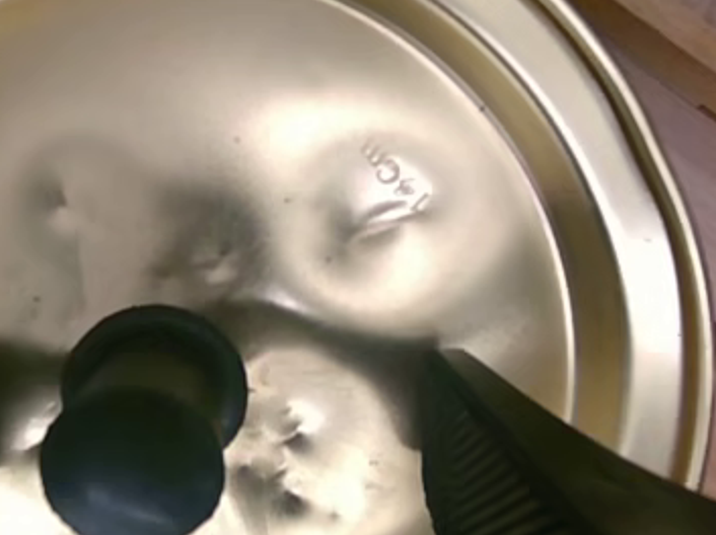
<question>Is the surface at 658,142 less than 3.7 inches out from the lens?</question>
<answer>No.</answer>
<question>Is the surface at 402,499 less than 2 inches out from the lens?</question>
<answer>No.</answer>
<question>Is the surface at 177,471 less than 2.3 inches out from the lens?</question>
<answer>No.</answer>
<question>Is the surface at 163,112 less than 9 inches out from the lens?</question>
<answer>Yes.</answer>
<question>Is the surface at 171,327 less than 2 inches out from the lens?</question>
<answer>No.</answer>
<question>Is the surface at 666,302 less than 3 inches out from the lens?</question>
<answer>No.</answer>
